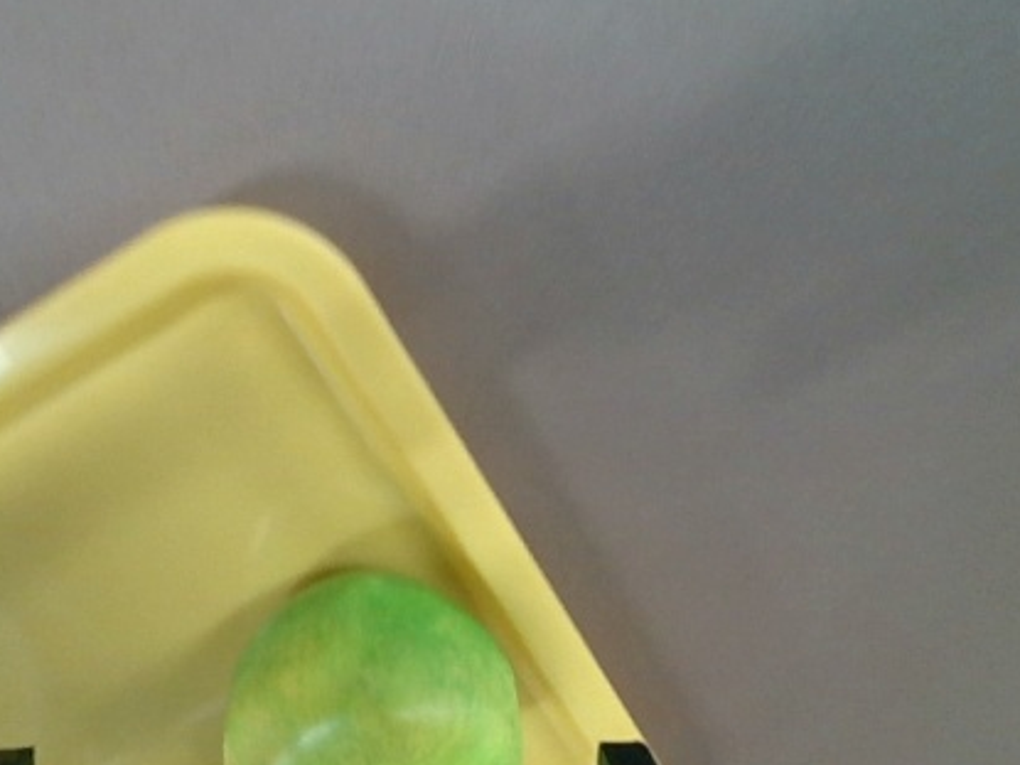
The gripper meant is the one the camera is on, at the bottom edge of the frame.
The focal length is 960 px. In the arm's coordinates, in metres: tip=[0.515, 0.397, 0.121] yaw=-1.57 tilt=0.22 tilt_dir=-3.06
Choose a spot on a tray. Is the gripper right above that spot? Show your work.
Tray: at (40, 554)
Where the gripper would land: (332, 494)
Error right in the image ≈ -0.085 m
Error up in the image ≈ -0.017 m
Image right, in the arm's axes = (cos(yaw), sin(yaw)) = (cos(-1.57), sin(-1.57)) = (0.001, -1.000)
Image up, in the arm's axes = (-sin(yaw), cos(yaw)) = (1.000, 0.001)
Move = error right × image right + error up × image up = -0.085 × (0.001, -1.000) + (-0.017) × (1.000, 0.001) = (-0.017, 0.085) m
Goal = tip + move = (0.515, 0.397) + (-0.017, 0.085) = (0.498, 0.482) m
Distance to move = √((-0.017)² + 0.085²) = 0.087 m
Lined up (within 0.02 m)? 0.087 ≥ 0.02, so no
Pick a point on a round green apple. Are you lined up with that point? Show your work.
Round green apple: at (372, 734)
Where the gripper would land: (332, 494)
Error right in the image ≈ 0.009 m
Error up in the image ≈ -0.033 m
Image right, in the arm's axes = (cos(yaw), sin(yaw)) = (cos(-1.57), sin(-1.57)) = (0.001, -1.000)
Image up, in the arm's axes = (-sin(yaw), cos(yaw)) = (1.000, 0.001)
Move = error right × image right + error up × image up = 0.009 × (0.001, -1.000) + (-0.033) × (1.000, 0.001) = (-0.033, -0.009) m
Goal = tip + move = (0.515, 0.397) + (-0.033, -0.009) = (0.482, 0.388) m
Distance to move = √((-0.033)² + (-0.009)²) = 0.034 m
Lined up (within 0.02 m)? 0.034 ≥ 0.02, so no
